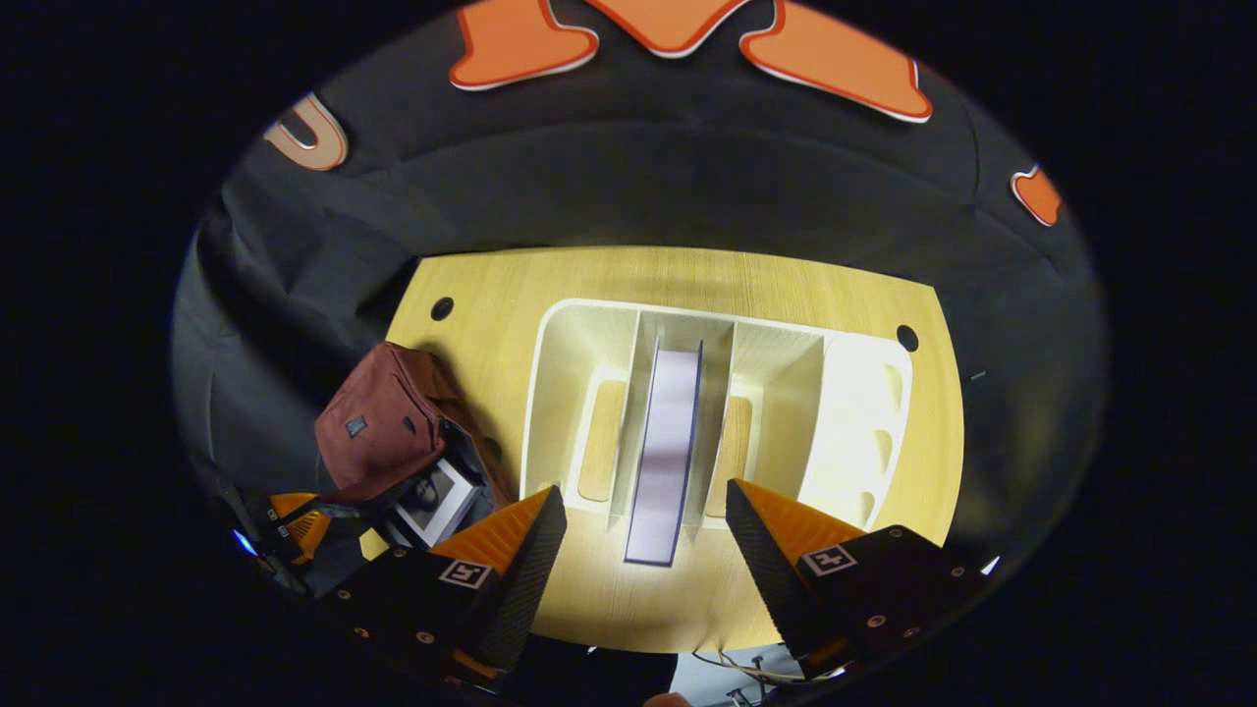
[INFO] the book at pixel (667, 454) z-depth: 18 centimetres
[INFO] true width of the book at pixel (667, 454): 3 centimetres
